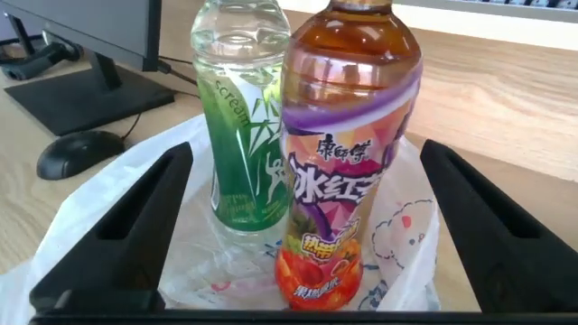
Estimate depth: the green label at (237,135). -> 18.2 centimetres
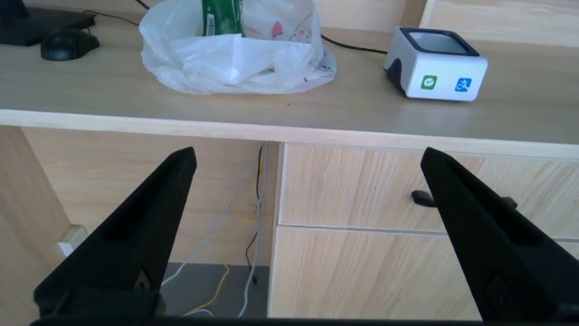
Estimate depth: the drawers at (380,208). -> 37.1 centimetres
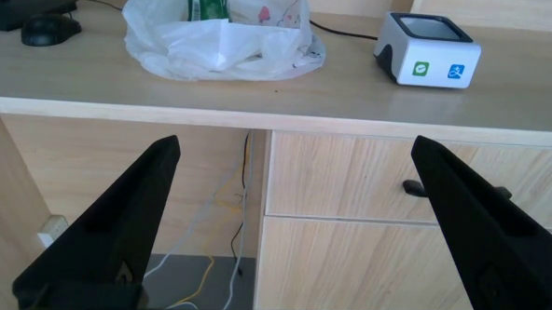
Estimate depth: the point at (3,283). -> 90.1 centimetres
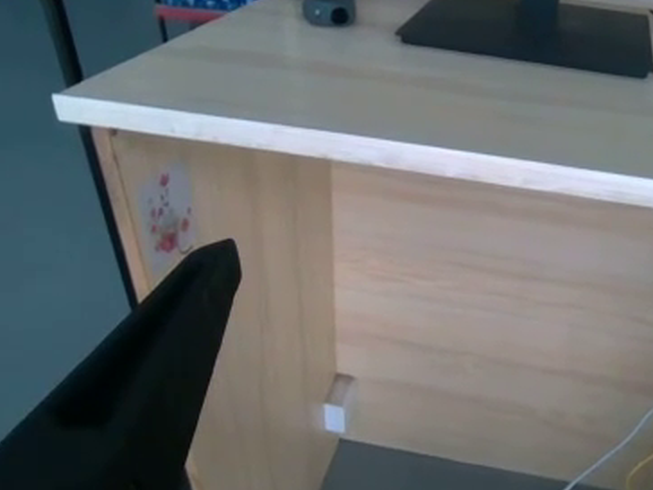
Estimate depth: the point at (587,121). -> 37.3 centimetres
